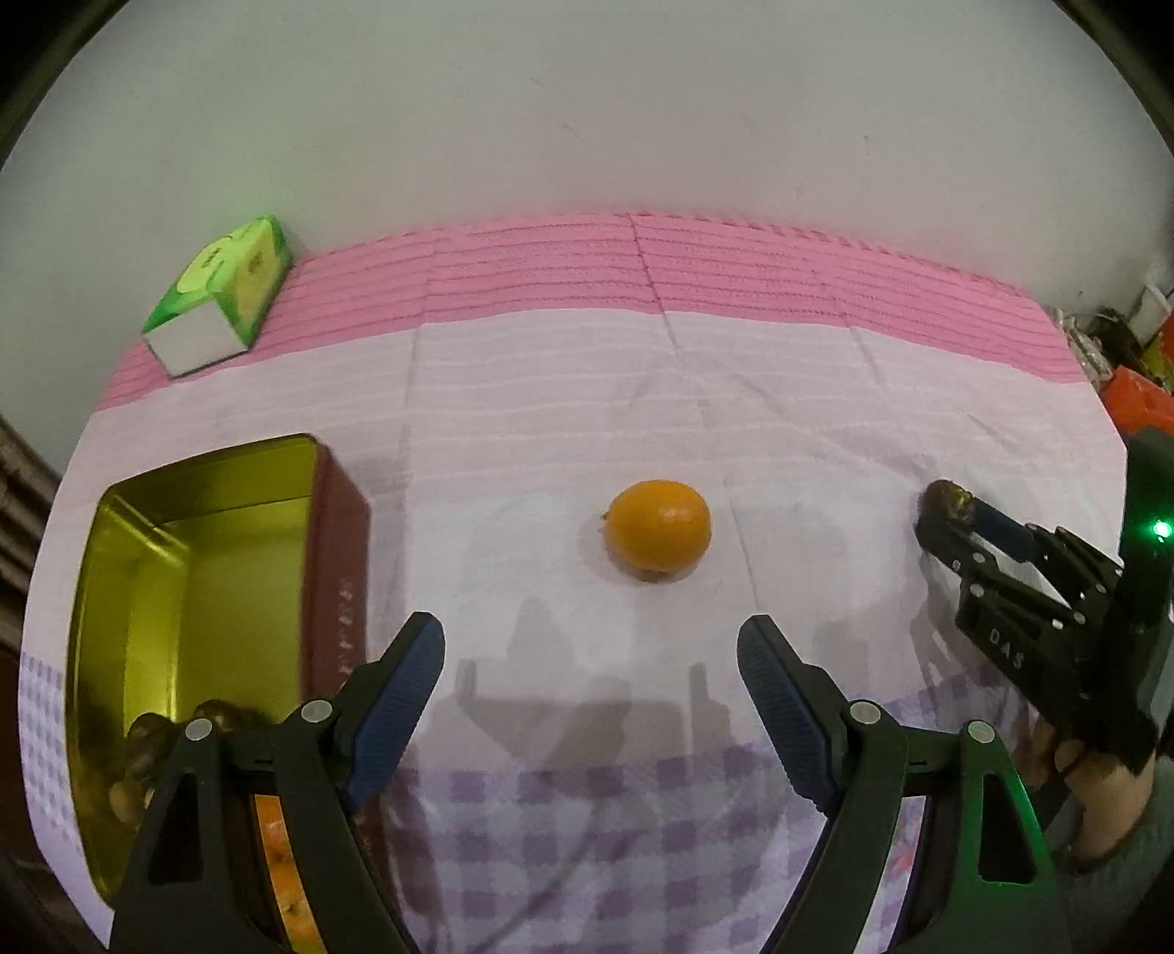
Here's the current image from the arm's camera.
hey, in this photo is the orange fruit seen at column 658, row 525 on the left or right side of the gold tin tray seen at column 221, row 581?
Right.
Is the width of the orange fruit seen at column 658, row 525 over 20 millimetres? (Y/N)
Y.
